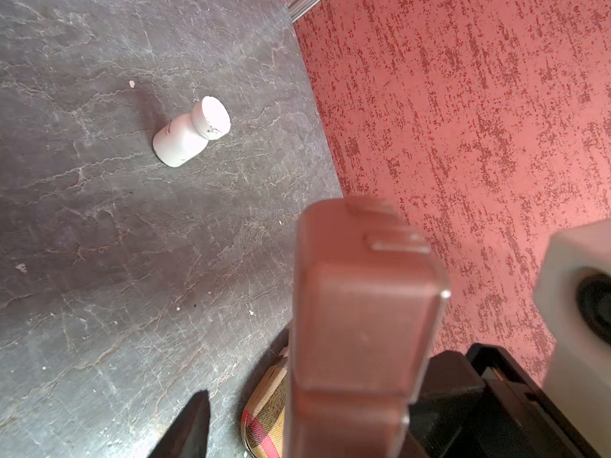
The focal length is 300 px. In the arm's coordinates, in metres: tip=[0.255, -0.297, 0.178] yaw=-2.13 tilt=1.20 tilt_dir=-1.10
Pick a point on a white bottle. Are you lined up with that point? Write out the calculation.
White bottle: at (181, 139)
Spot straight below the gripper: (65, 404)
Error right in the picture: about 0.020 m
Error up in the picture: about 0.193 m
Picture right, in the arm's axes = (cos(yaw), sin(yaw)) = (cos(-2.13), sin(-2.13)) = (-0.531, -0.848)
Picture up, in the arm's axes = (-sin(yaw), cos(yaw)) = (0.848, -0.531)
Move = error right * picture right + error up * picture up = 0.020 * (-0.531, -0.848) + 0.193 * (0.848, -0.531) = (0.153, -0.119) m
Goal = tip + move = (0.255, -0.297) + (0.153, -0.119) = (0.408, -0.416) m
Length of the move = sqrt(0.153^2 + (-0.119)^2) = 0.194 m
Lined up (within 0.02 m)? 0.194 >= 0.02, so no
